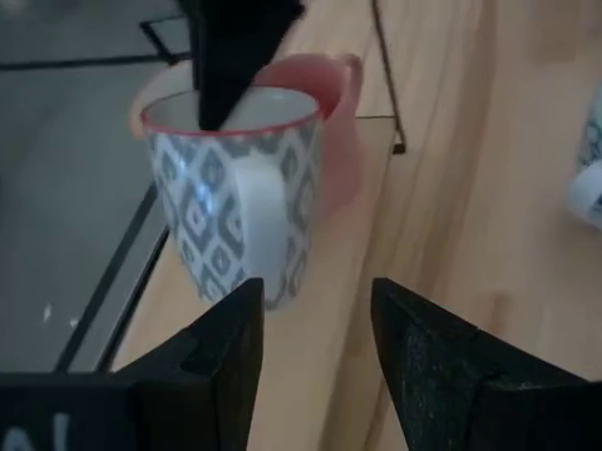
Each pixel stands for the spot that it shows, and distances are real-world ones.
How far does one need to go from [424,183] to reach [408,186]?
15mm

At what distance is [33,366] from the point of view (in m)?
1.530

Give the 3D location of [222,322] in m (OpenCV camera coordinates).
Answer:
(-0.015, 0.019, 0.078)

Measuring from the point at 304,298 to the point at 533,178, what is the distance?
22.1 centimetres

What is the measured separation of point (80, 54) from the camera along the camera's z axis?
2.635 metres

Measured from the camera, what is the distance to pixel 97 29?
107.24 inches

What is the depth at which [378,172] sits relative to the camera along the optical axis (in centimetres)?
35.2

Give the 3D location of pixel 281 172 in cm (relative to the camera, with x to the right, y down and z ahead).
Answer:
(-0.8, -2.2, 16.6)

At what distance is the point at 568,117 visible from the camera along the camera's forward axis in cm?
36.8

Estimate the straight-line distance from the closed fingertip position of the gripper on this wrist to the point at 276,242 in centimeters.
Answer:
5.4

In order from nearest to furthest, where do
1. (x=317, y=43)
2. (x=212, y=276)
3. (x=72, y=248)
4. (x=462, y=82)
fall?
1. (x=212, y=276)
2. (x=462, y=82)
3. (x=317, y=43)
4. (x=72, y=248)

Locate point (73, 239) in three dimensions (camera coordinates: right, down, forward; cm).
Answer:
(-103.3, 6.5, 179.8)

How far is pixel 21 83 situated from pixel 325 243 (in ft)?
10.683

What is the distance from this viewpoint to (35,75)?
2.725 m

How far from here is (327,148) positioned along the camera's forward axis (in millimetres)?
283

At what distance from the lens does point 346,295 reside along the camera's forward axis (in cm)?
30.6

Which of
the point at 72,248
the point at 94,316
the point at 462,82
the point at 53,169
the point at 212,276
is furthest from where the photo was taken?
the point at 53,169

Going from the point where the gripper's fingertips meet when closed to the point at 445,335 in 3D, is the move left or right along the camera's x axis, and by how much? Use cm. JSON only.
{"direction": "right", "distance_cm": 2.0}

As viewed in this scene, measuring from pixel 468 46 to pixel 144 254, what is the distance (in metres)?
1.448

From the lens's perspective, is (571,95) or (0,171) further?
(0,171)

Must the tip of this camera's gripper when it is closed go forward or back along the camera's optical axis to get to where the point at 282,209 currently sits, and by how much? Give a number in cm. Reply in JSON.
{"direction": "forward", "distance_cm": 4.1}

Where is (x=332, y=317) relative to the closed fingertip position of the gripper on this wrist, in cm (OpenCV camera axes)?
(1.7, 4.8, 19.1)

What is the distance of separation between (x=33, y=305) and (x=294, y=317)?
5.938ft

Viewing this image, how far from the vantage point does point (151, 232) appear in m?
1.653

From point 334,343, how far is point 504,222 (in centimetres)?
17.7

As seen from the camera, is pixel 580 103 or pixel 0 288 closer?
pixel 580 103

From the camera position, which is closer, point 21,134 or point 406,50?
point 406,50
